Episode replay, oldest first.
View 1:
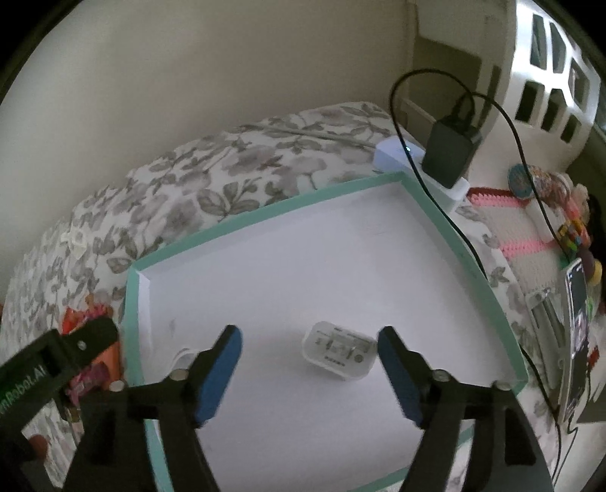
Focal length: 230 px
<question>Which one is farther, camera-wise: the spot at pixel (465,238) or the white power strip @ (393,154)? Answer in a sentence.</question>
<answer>Of the pair the spot at pixel (465,238) and the white power strip @ (393,154), the one farther out is the white power strip @ (393,154).</answer>
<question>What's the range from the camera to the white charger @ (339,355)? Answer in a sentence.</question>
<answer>The distance between the camera and the white charger @ (339,355) comes out to 12.2 centimetres.</answer>
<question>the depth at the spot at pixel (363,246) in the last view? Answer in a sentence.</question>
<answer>The estimated depth of the spot at pixel (363,246) in the last view from the camera is 20.4 centimetres.</answer>
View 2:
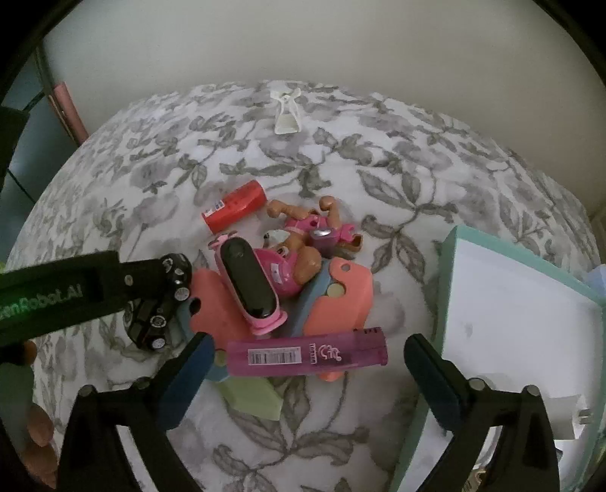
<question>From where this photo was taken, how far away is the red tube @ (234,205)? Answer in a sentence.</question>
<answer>The red tube @ (234,205) lies at roughly 16.7 centimetres from the camera.</answer>
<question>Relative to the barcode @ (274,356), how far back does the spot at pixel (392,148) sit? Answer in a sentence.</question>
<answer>Behind the barcode @ (274,356), at a greater camera distance, sits the spot at pixel (392,148), by 11.1 centimetres.</answer>
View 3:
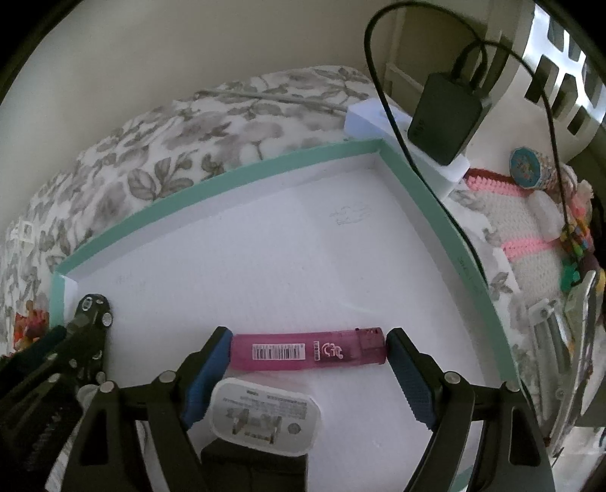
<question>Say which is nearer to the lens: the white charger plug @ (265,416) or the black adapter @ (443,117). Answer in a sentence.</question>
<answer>In the depth comparison of the white charger plug @ (265,416) and the black adapter @ (443,117), the closer one is the white charger plug.</answer>
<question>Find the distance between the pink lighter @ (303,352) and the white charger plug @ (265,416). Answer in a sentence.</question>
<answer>The vector from the pink lighter @ (303,352) to the white charger plug @ (265,416) has a length of 4.0 centimetres.</answer>
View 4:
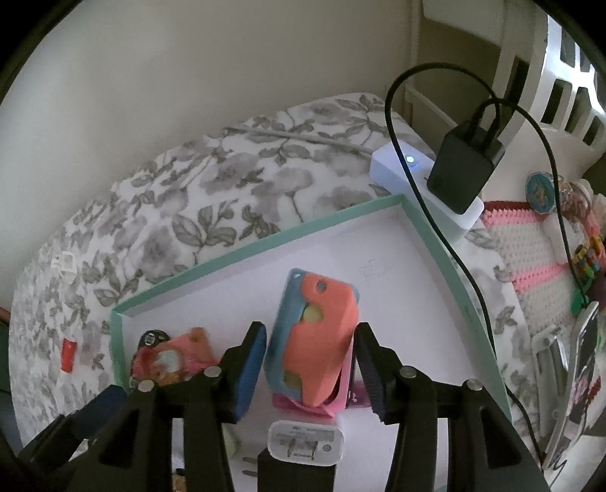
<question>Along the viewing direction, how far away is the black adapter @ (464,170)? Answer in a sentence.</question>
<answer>The black adapter @ (464,170) sits 12.8 centimetres from the camera.</answer>
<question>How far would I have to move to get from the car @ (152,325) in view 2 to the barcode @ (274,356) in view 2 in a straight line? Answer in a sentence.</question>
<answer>Going straight from the car @ (152,325) in view 2 to the barcode @ (274,356) in view 2 covers 8.5 centimetres.</answer>
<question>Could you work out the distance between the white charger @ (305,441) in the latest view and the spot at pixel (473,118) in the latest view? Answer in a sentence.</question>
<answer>The distance of the white charger @ (305,441) in the latest view from the spot at pixel (473,118) in the latest view is about 22.0 centimetres.</answer>
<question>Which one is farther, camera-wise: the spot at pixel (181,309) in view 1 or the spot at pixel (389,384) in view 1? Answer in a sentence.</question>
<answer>As for the spot at pixel (181,309) in view 1 and the spot at pixel (389,384) in view 1, the farther away is the spot at pixel (181,309) in view 1.</answer>
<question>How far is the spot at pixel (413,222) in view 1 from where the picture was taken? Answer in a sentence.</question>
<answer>The distance from the camera to the spot at pixel (413,222) in view 1 is 21.2 centimetres.</answer>
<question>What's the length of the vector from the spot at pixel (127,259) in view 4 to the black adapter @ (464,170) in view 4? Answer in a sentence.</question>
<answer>The segment joining the spot at pixel (127,259) in view 4 and the black adapter @ (464,170) in view 4 has a length of 35.1 centimetres.</answer>
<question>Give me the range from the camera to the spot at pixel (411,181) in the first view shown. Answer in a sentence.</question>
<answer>The spot at pixel (411,181) in the first view shown sits 20.4 centimetres from the camera.</answer>
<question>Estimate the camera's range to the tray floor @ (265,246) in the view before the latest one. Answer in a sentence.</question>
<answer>The tray floor @ (265,246) in the view before the latest one is at a depth of 14.5 centimetres.</answer>
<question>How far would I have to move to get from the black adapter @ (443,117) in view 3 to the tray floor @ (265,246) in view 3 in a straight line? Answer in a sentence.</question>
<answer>The 3D distance between the black adapter @ (443,117) in view 3 and the tray floor @ (265,246) in view 3 comes to 15.1 centimetres.</answer>
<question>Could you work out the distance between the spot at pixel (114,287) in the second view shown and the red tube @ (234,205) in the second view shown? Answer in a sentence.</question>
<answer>Taking depth into account, the spot at pixel (114,287) in the second view shown and the red tube @ (234,205) in the second view shown are 10.6 centimetres apart.</answer>
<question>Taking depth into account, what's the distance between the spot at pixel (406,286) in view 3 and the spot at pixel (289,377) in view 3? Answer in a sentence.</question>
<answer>Between the spot at pixel (406,286) in view 3 and the spot at pixel (289,377) in view 3, the distance is 8.7 centimetres.</answer>
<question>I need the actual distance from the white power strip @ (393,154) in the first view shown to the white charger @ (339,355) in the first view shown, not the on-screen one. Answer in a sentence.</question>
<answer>The Euclidean distance from the white power strip @ (393,154) in the first view shown to the white charger @ (339,355) in the first view shown measures 22.1 centimetres.</answer>
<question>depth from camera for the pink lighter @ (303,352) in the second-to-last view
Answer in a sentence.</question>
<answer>The camera sees the pink lighter @ (303,352) in the second-to-last view at a depth of 10.6 centimetres.</answer>
